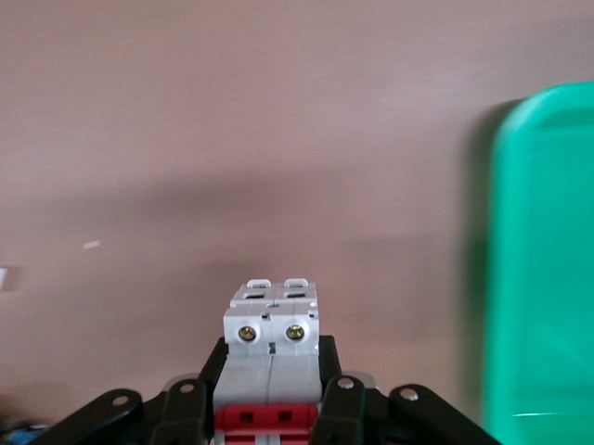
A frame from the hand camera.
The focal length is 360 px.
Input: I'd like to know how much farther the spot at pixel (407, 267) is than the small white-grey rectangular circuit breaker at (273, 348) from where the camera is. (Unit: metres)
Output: 0.116m
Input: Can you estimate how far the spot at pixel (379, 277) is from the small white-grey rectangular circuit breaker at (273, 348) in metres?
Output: 0.136m
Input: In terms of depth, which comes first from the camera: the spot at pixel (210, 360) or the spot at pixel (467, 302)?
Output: the spot at pixel (210, 360)
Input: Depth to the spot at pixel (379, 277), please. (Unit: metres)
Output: 0.253m
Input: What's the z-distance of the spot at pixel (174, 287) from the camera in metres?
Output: 0.259m
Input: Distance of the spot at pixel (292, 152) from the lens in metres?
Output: 0.237m
